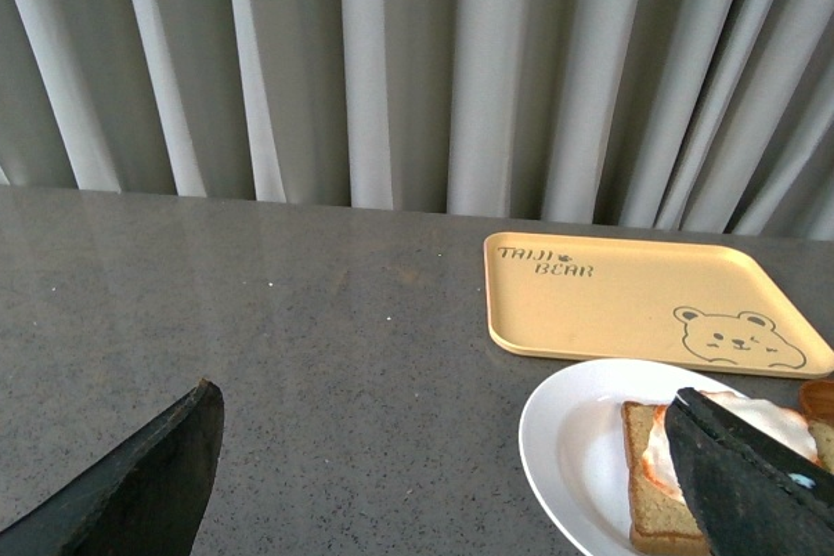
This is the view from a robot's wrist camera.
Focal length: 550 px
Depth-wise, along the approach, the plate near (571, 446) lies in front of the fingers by 20 centimeters.
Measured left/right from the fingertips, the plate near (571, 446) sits 12 centimeters right.
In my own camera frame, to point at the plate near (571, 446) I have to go down.
